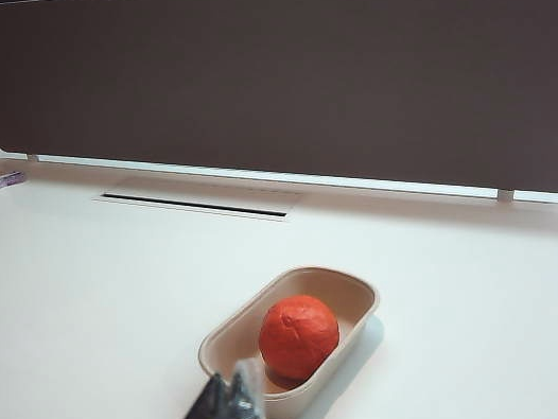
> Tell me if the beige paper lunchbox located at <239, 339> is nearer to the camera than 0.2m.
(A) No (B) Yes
(A)
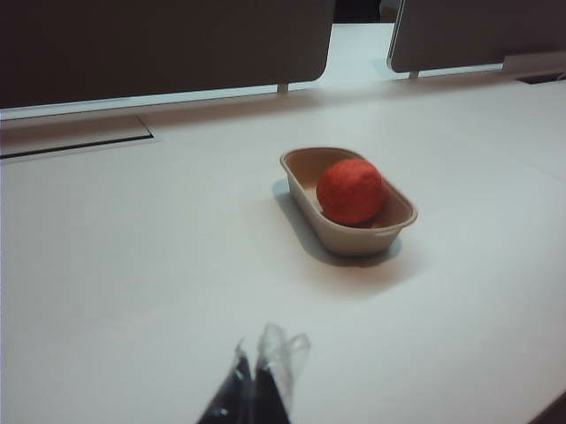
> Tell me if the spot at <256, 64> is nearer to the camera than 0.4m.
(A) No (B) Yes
(A)
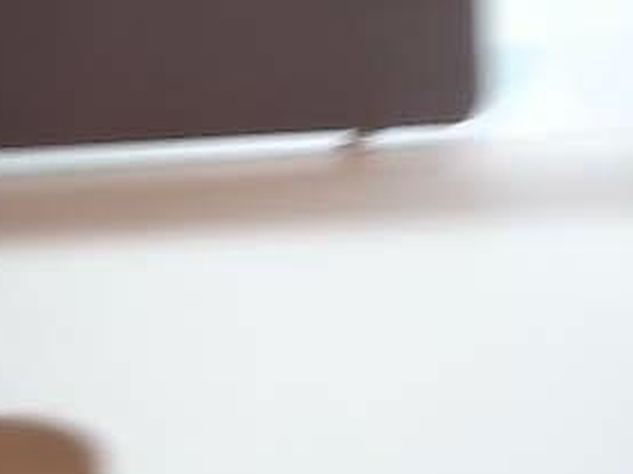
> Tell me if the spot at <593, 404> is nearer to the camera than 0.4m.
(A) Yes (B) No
(B)
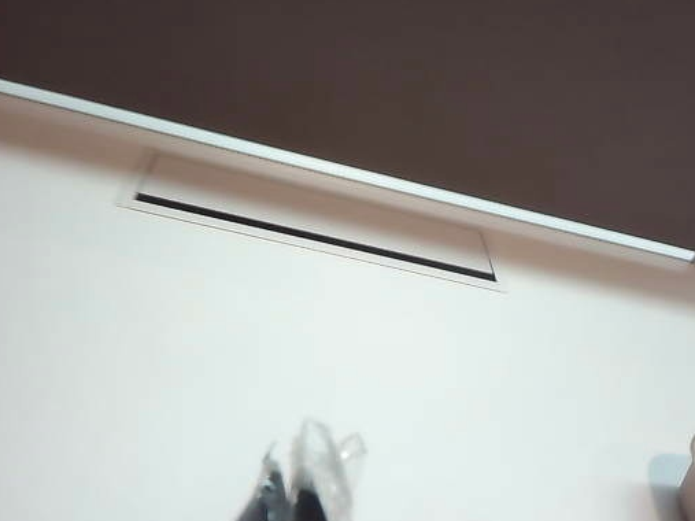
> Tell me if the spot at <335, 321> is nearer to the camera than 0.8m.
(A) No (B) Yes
(B)
